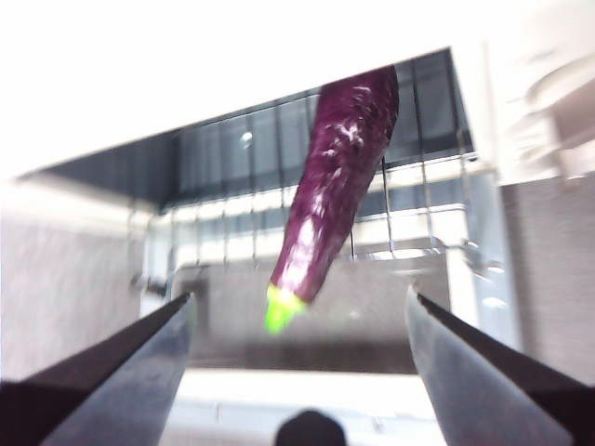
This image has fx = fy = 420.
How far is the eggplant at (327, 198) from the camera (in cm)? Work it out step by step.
True size ~ 3.6 cm
Edge pixels: (296, 190), (358, 206)
Apparent size = sqrt((358 - 296)**2 + (206 - 190)**2) = 64 px
Distance from the camera = focal length * true size / apparent size = 420 * 3.6 / 64 = 23.6 cm
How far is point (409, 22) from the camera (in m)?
0.116
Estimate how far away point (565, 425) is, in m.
0.067
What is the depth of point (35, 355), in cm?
46.8
